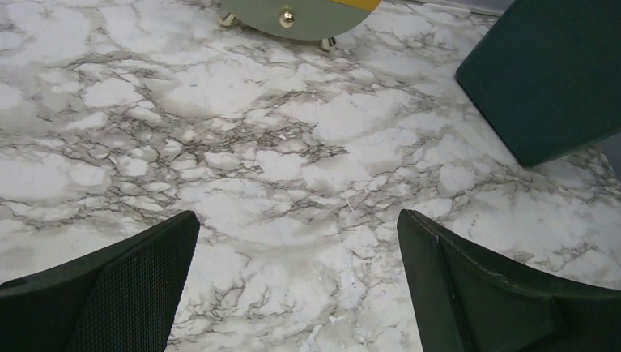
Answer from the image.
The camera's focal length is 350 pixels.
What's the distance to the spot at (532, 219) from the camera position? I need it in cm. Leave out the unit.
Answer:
52.8
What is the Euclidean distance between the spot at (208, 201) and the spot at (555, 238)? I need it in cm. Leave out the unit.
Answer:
51.1
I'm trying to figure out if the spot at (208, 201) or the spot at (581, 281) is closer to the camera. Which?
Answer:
spot at (208, 201)
